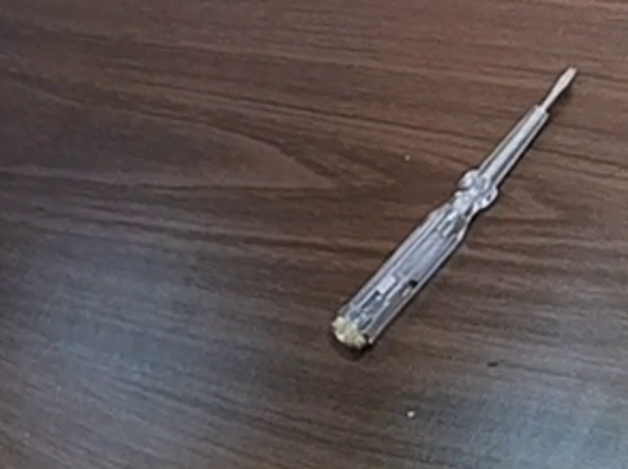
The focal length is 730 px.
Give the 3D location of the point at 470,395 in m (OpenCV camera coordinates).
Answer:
(0.049, 0.050, 0.221)

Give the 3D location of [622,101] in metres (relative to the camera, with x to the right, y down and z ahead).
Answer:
(0.116, -0.046, 0.252)

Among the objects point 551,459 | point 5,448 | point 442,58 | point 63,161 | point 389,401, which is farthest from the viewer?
point 63,161

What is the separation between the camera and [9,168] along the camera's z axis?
314mm

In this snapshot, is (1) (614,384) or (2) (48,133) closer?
(1) (614,384)

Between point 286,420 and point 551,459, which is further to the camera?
point 286,420

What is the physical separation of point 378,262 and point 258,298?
43 mm

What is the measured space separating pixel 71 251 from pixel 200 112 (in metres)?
0.079

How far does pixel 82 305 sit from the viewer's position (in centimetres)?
27.0

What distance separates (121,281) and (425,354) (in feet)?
0.387

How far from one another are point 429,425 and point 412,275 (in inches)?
1.95

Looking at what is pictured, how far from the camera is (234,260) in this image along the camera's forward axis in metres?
0.263

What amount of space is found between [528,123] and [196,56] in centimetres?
15.0

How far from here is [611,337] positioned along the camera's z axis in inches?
8.55

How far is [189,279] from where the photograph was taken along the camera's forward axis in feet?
0.868

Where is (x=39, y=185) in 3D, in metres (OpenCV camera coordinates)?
(-0.121, -0.021, 0.305)

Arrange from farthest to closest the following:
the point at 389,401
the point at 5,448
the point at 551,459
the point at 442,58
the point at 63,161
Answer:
1. the point at 63,161
2. the point at 442,58
3. the point at 5,448
4. the point at 389,401
5. the point at 551,459

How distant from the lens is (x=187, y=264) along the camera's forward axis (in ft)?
0.878

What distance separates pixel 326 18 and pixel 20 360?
19.2 cm

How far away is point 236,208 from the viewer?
27.4 centimetres

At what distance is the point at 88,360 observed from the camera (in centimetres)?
25.9

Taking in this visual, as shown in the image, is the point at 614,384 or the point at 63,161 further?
the point at 63,161

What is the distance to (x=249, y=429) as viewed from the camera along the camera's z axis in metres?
0.233
